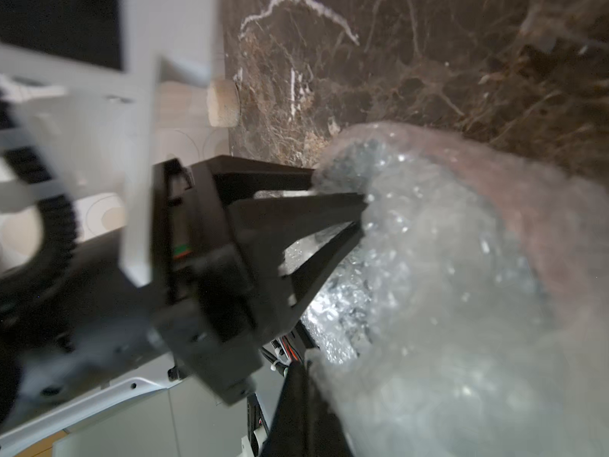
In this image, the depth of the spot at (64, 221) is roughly 8.1 cm.
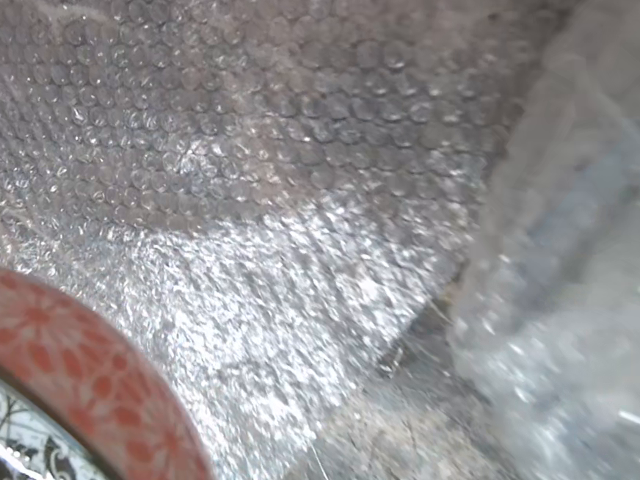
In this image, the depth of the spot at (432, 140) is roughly 20.9 cm.
